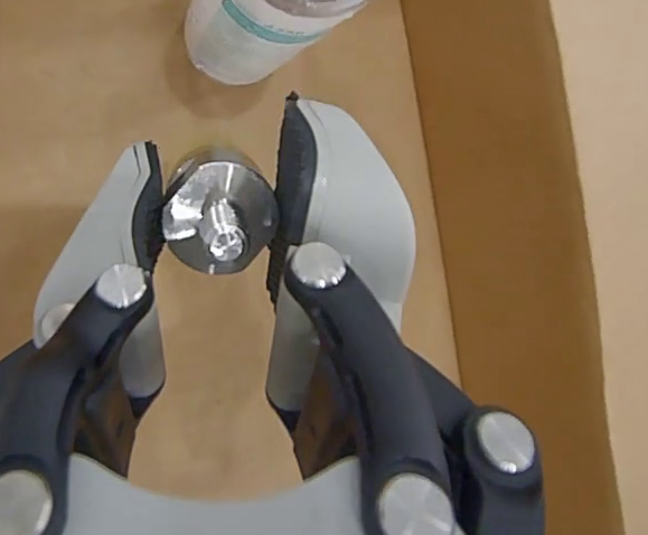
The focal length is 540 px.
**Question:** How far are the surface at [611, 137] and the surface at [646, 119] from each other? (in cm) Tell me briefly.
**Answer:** The real-world distance between the surface at [611, 137] and the surface at [646, 119] is approximately 3.1 cm.

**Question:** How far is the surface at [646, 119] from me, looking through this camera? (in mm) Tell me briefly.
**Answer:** The distance between the lens and the surface at [646, 119] is 196 mm.

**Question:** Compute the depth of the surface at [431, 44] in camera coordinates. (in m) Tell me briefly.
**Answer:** The surface at [431, 44] lies at roughly 0.203 m from the camera.

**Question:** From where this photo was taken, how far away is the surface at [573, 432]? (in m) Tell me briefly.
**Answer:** The camera sees the surface at [573, 432] at a depth of 0.193 m.

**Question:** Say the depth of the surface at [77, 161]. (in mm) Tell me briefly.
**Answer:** From the viewpoint of this photo, the surface at [77, 161] is 179 mm away.

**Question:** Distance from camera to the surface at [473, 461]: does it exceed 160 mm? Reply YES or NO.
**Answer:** NO

